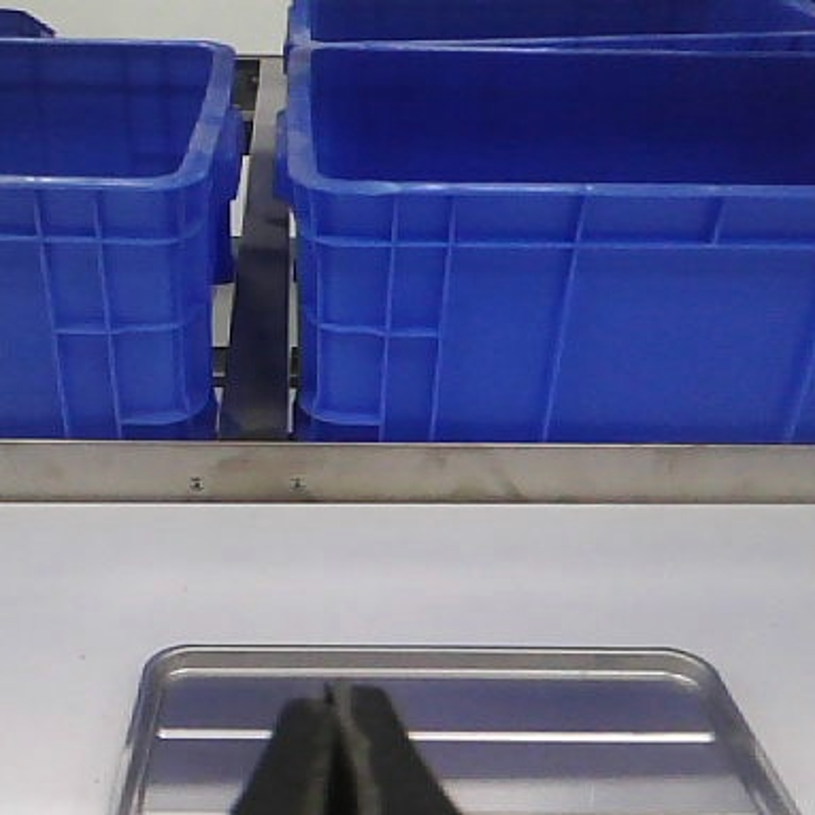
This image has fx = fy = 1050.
Prompt: From the tips of the fingers, how far forward along the approach axis is the grey metal tray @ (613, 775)? No need to be exact.
Response: approx. 9 inches

Prompt: So is the grey metal tray left of the fingers, or right of them?
Response: right

Prompt: Which direction along the image's vertical axis must the gripper shift to point at the grey metal tray?
Response: down

